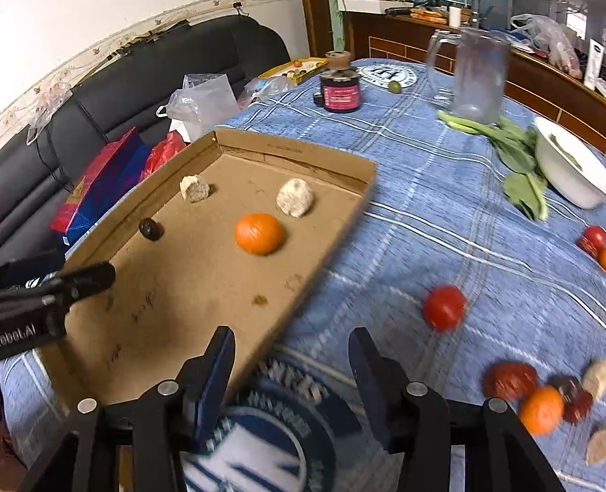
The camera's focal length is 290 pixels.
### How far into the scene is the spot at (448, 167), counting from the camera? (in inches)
approx. 11.0in

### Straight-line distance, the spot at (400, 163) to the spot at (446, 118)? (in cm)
approx. 14.5cm

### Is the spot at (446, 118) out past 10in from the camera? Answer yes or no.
yes

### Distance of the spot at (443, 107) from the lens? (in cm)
approx. 37.7cm

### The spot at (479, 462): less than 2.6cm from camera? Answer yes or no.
no

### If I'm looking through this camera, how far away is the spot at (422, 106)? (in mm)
approx. 378mm

